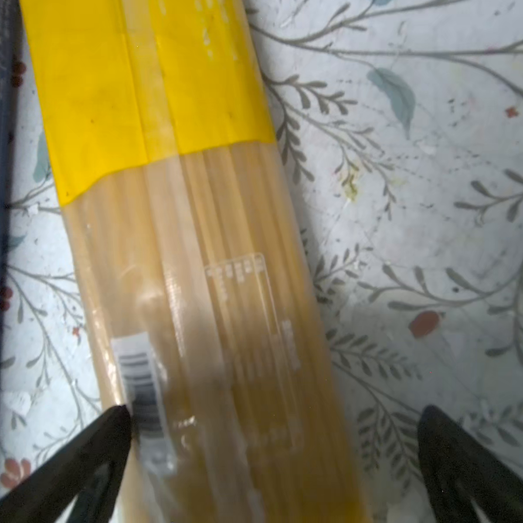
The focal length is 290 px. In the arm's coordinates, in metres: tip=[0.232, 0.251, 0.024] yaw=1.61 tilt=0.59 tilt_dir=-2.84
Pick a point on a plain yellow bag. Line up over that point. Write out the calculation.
Plain yellow bag: pixel (188, 271)
Spot straight below the gripper: (270, 422)
Error right in the image: about -0.023 m
Error up in the image: about 0.045 m
Image right, in the arm's axes = (cos(yaw), sin(yaw)) = (cos(1.61), sin(1.61)) = (-0.039, 0.999)
Image up, in the arm's axes = (-sin(yaw), cos(yaw)) = (-0.999, -0.039)
Move = error right * image right + error up * image up = -0.023 * (-0.039, 0.999) + 0.045 * (-0.999, -0.039) = (-0.044, -0.025) m
Target = tip + move = (0.232, 0.251) + (-0.044, -0.025) = (0.188, 0.226) m
Length of the move = sqrt((-0.044)^2 + (-0.025)^2) = 0.051 m
Already lined up (within 0.02 m)? 0.051 >= 0.02, so no
